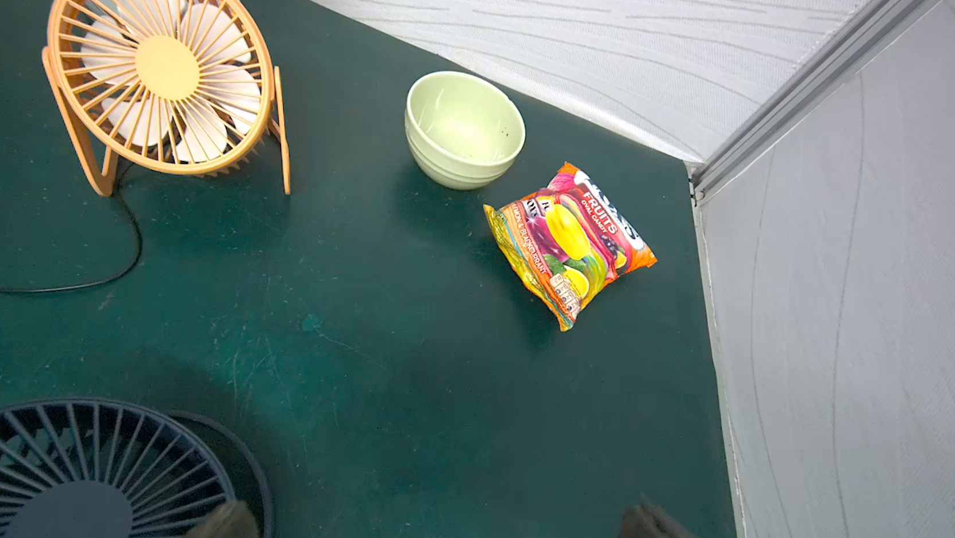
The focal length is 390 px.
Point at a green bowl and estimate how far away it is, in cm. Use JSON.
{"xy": [463, 128], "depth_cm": 42.7}
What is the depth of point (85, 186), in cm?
31.8
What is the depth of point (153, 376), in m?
0.27
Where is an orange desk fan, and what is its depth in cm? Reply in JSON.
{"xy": [159, 72], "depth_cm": 27.2}
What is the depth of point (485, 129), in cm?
42.1
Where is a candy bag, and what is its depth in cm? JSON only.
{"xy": [570, 239], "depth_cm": 36.1}
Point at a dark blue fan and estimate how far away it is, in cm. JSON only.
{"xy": [45, 507], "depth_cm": 15.3}
